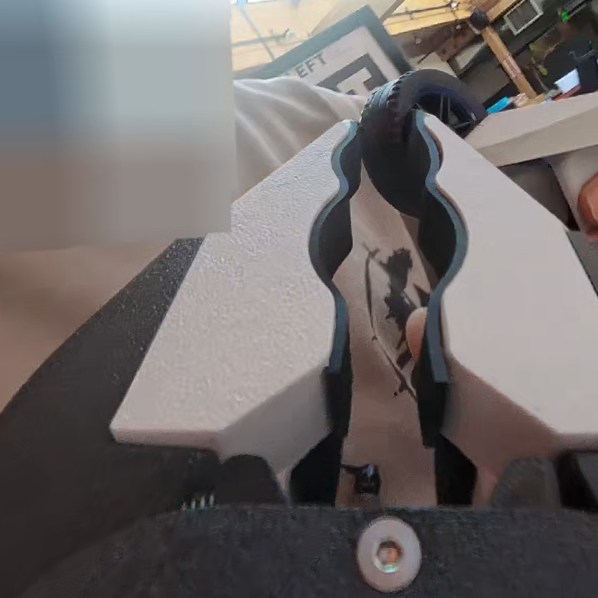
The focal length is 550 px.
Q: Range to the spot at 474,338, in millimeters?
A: 75 mm
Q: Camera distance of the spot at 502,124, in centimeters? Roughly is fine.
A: 14 cm
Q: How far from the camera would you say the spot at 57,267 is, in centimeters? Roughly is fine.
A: 26 cm
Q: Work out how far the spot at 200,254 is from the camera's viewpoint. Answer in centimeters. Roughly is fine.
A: 9 cm
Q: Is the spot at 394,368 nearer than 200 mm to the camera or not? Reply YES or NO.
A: NO
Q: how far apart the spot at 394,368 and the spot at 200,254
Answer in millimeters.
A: 249 mm
